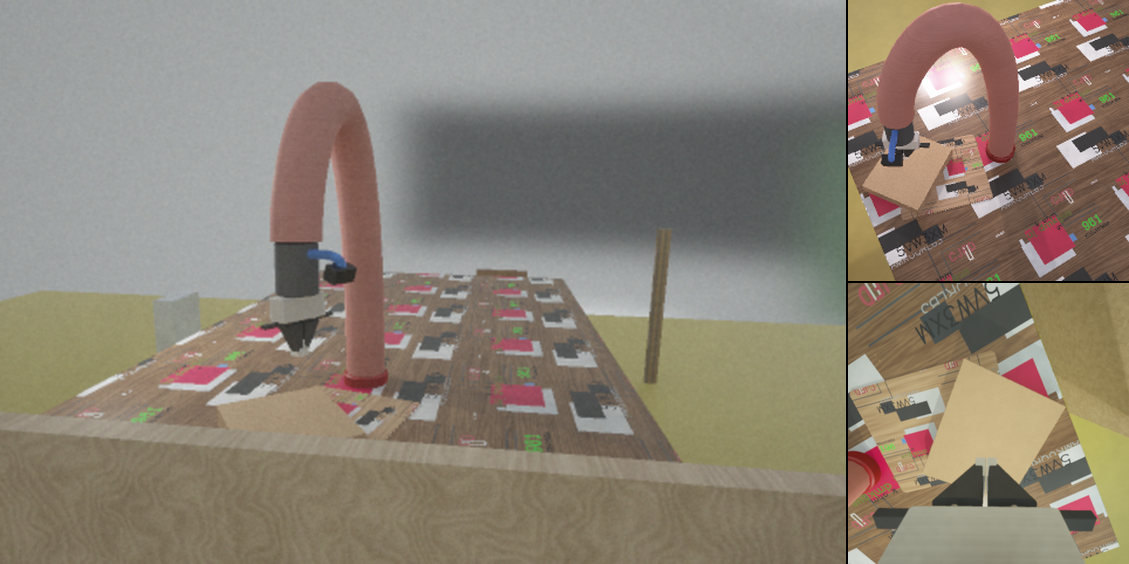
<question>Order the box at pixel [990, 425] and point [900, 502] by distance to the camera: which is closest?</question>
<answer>the box at pixel [990, 425]</answer>
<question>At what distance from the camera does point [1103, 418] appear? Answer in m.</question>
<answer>0.796 m</answer>
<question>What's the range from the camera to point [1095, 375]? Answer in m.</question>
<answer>0.695 m</answer>
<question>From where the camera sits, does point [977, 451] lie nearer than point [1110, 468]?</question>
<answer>yes</answer>
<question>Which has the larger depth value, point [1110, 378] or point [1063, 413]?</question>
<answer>point [1110, 378]</answer>
